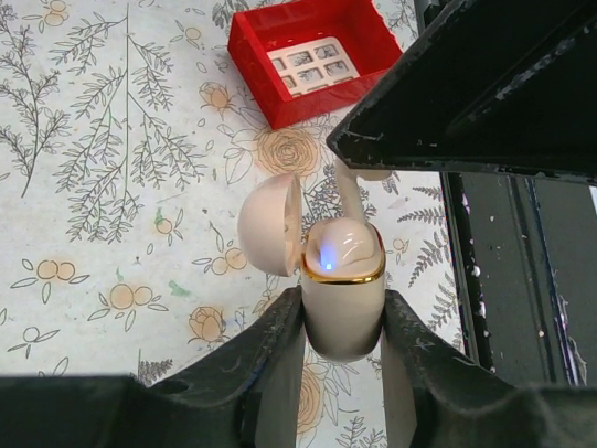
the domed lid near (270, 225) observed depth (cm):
11.5
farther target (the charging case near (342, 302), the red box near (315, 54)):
red box
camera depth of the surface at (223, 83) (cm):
30.7
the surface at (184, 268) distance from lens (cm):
26.0
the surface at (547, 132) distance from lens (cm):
11.2
